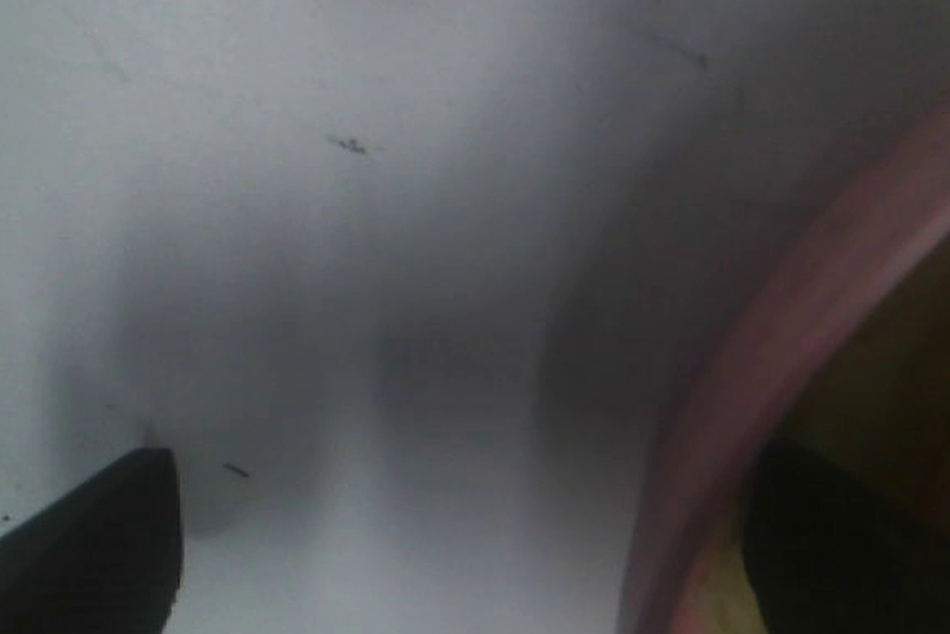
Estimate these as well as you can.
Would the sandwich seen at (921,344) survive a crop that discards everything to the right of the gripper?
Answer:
no
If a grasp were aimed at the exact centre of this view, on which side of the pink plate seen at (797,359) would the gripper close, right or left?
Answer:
left
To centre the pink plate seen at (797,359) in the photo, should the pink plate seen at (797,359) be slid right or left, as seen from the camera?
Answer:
left
